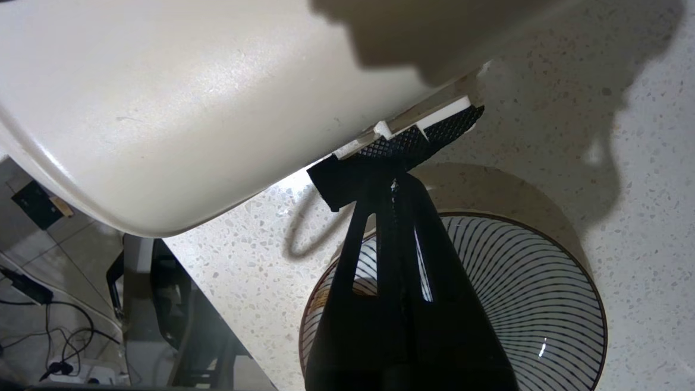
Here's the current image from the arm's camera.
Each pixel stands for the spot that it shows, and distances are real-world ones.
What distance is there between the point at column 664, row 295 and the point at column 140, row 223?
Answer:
0.303 m.
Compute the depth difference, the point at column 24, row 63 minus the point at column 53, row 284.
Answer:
-1.179 m.
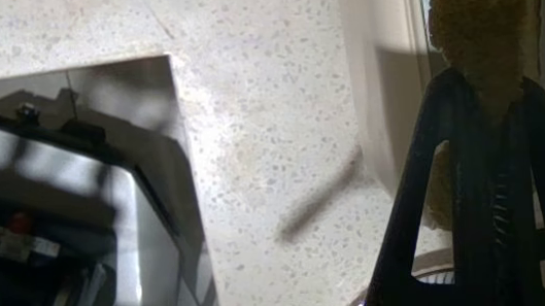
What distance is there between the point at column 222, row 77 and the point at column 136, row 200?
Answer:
0.679 m.
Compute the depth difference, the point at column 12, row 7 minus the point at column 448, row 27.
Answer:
0.304 m.
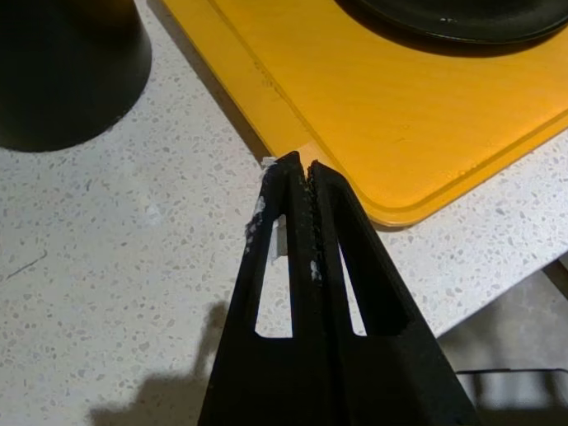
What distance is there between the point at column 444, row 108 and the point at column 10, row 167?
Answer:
0.286 m.
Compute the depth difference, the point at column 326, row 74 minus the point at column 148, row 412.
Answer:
0.091 m.
